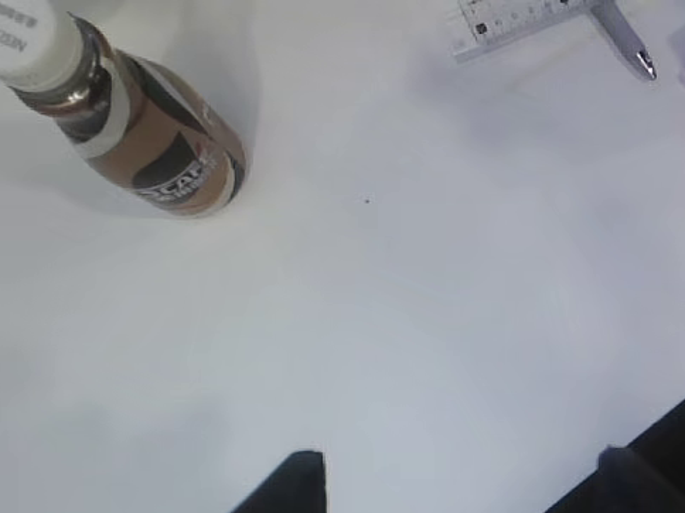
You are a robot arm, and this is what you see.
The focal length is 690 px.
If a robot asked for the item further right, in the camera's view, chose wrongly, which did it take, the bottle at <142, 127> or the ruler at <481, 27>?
the bottle
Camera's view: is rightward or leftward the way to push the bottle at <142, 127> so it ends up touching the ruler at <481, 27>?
rightward
